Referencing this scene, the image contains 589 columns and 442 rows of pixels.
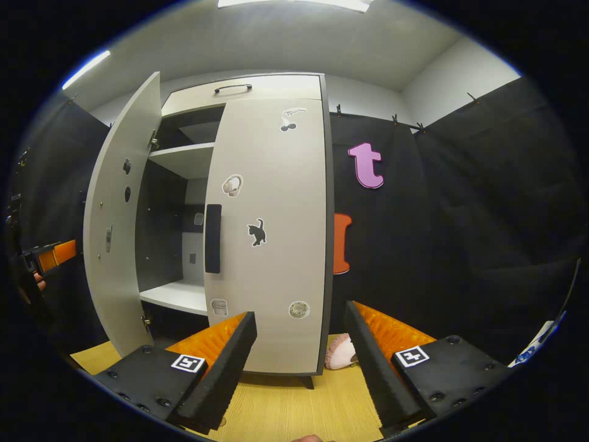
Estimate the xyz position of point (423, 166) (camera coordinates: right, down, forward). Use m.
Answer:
(0.764, -0.376, 0.945)

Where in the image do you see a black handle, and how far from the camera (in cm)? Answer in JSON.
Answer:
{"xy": [213, 237], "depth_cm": 34.0}

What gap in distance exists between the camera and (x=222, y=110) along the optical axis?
464mm

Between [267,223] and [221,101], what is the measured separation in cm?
43.1

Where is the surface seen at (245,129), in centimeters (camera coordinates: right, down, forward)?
(-11.5, -24.3, 40.5)

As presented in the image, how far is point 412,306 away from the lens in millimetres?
859

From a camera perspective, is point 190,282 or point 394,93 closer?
point 190,282

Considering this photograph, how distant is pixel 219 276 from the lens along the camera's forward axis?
0.359m

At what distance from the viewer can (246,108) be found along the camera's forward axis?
1.373 feet

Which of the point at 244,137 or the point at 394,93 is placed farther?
the point at 394,93

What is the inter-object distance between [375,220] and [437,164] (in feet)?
1.819

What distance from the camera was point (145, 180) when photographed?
1.472ft

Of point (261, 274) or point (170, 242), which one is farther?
point (170, 242)

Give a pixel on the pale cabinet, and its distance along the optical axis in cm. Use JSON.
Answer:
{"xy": [268, 86], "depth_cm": 44.3}

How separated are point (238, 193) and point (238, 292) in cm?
22.7

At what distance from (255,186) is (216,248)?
15.6 cm

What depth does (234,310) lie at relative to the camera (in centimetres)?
35.2

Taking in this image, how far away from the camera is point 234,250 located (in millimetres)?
367

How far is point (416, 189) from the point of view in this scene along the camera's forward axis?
36.48 inches
